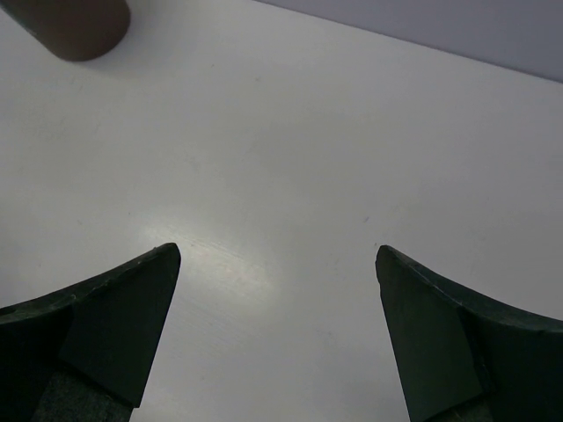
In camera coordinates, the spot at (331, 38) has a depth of 54.9 cm.
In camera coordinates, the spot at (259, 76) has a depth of 53.8 cm.
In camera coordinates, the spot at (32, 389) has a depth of 6.8 cm.
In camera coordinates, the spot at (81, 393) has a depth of 8.3 cm.
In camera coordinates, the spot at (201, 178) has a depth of 49.3 cm.
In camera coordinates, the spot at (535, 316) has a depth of 7.6 cm.
